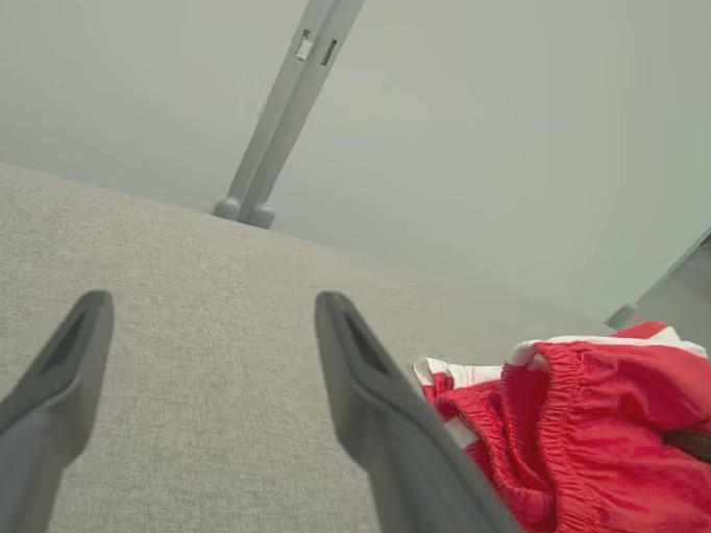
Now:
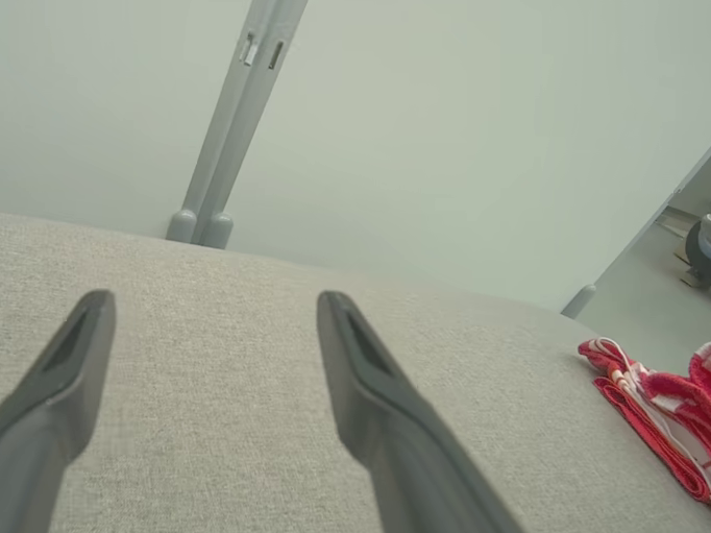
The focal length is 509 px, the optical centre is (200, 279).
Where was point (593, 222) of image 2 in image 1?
[639, 239]
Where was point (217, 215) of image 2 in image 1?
[260, 205]
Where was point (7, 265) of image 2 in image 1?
[78, 220]
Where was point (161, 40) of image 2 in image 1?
[220, 31]
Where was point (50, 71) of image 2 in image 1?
[114, 56]
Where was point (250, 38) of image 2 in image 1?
[305, 34]
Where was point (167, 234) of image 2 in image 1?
[211, 220]
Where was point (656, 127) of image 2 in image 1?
[709, 146]
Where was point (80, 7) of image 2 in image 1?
out of view
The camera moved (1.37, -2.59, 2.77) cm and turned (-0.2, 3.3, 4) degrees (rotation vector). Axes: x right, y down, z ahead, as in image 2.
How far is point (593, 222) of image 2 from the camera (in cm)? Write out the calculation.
Same point in image 1: (639, 239)
Lens distortion: too large to triangulate
Estimated depth ≈ 100.1 cm
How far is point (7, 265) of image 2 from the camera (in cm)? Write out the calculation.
Same point in image 1: (78, 220)
Lens distortion: small
Corrected for the turn = (78, 220) rotated by (0.2, -3.3, -4) degrees = (43, 227)
Shift in y = 227 - 265 = -38 px
Pixels from centre = 227 - 279 = -52 px
Depth = (focal length × move down - pixels from centre × move ahead) / shift = (509 × (-2.59) - (-52) × 2.77) / (-38) = (-1318.31 - (-144.04)) / (-38) = -1174.27 / (-38) = 30.9 cm
